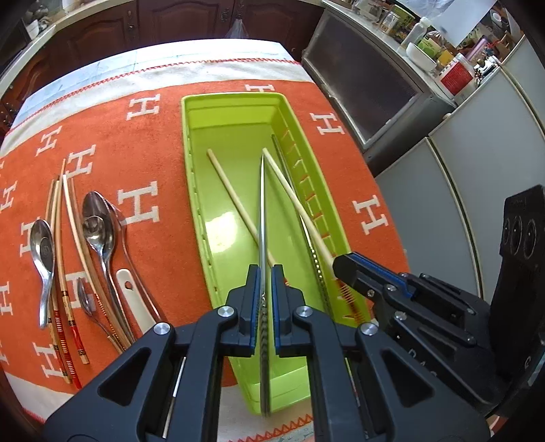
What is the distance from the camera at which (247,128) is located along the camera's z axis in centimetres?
24.4

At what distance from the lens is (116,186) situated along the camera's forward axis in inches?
7.12

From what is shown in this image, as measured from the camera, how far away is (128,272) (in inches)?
5.18

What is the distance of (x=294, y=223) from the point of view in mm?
213

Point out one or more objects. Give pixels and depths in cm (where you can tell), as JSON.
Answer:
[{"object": "orange cloth", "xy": [146, 156], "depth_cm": 20.1}, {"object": "loose wooden chopstick", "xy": [233, 197], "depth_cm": 20.5}, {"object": "metal chopstick", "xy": [261, 204], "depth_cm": 20.4}, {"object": "green tray", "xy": [194, 170]}]

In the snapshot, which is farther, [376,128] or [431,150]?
[376,128]

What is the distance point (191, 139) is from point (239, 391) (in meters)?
0.270

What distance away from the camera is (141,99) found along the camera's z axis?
0.741ft

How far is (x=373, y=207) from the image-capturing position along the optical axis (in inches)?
9.94

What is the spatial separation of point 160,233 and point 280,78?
311 mm

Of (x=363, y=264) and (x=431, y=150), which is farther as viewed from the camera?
(x=431, y=150)

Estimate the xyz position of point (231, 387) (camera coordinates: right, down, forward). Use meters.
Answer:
(-0.033, 0.160, 0.141)

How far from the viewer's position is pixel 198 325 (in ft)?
0.226

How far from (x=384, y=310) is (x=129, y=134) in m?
0.299

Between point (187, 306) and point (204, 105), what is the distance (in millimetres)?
205

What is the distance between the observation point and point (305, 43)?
750 mm

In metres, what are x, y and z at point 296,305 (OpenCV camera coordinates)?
(0.013, 0.040, 0.084)

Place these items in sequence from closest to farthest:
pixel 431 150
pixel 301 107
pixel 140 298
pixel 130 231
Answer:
pixel 140 298 → pixel 130 231 → pixel 301 107 → pixel 431 150
